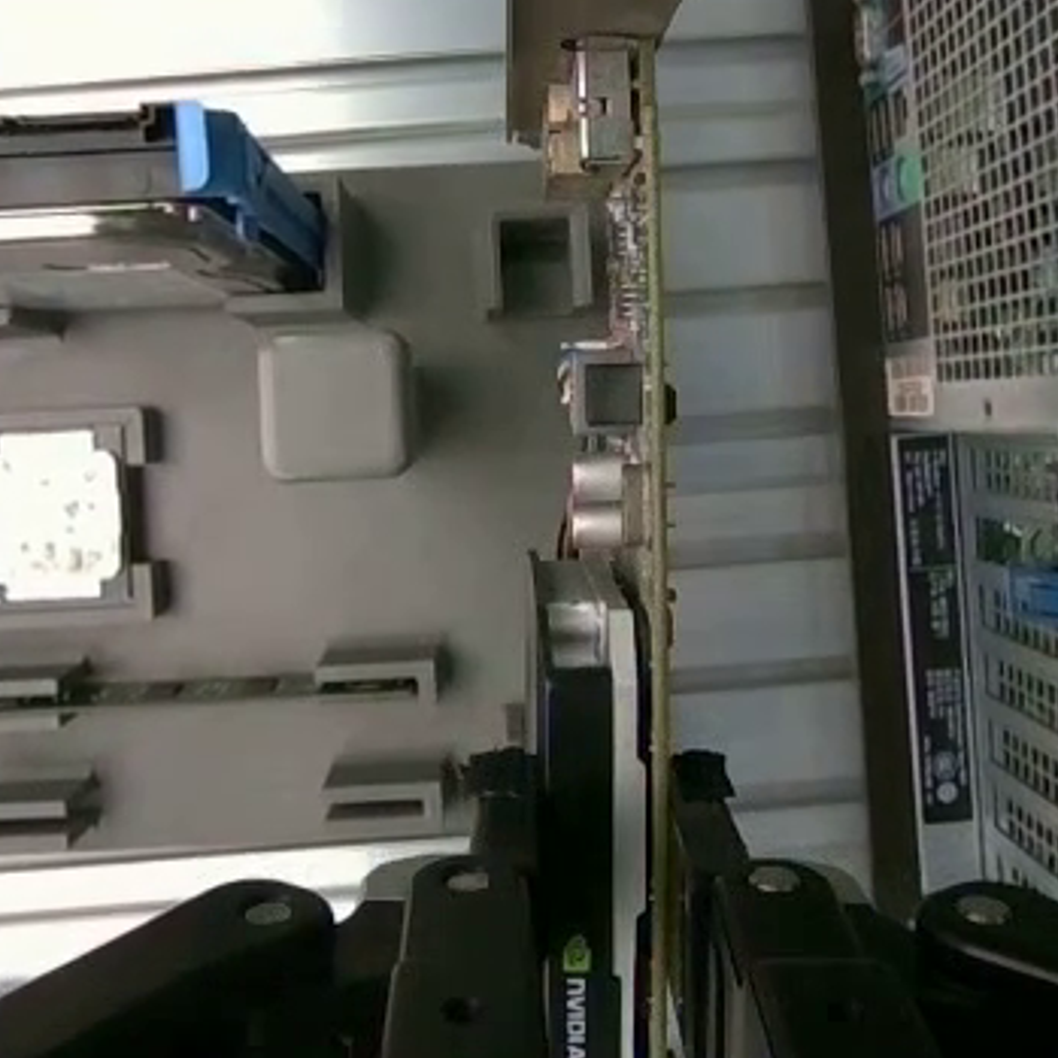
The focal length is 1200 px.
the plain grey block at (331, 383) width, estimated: 0.03 meters
